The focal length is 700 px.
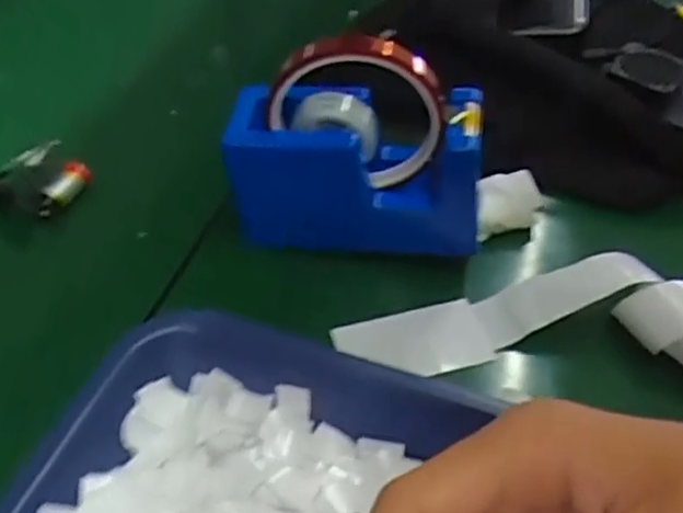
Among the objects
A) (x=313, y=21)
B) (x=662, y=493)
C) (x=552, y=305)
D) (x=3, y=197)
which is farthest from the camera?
(x=313, y=21)

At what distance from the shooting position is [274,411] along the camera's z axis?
1.026 feet

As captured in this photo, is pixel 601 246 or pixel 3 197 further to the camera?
pixel 601 246

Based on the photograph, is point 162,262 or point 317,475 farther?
point 162,262

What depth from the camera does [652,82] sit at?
0.424 metres

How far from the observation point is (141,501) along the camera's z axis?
0.280 m

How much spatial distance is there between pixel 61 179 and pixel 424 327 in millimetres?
222

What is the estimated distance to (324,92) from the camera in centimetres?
35.0

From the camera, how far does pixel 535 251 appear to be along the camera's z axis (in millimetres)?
429

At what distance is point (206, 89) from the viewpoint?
53.6 cm

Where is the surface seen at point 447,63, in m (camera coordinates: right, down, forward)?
(0.067, -0.123, 0.440)

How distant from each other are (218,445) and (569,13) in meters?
0.405

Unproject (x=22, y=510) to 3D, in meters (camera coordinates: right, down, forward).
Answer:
(-0.117, 0.093, 0.260)

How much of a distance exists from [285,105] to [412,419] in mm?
167

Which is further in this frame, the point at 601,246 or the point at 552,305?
the point at 601,246

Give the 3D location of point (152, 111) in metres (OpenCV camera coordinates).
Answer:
(-0.149, -0.115, 0.556)

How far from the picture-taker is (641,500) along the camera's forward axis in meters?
0.173

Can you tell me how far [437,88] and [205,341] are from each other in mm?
162

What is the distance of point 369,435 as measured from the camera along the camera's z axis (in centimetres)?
30.8

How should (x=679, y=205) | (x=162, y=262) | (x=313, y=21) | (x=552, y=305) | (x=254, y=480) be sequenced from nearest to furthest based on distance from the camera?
(x=254, y=480) → (x=552, y=305) → (x=679, y=205) → (x=162, y=262) → (x=313, y=21)

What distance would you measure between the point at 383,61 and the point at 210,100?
10.30 inches

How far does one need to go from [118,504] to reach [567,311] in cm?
22.7

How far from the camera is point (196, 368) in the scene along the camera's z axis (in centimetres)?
32.3
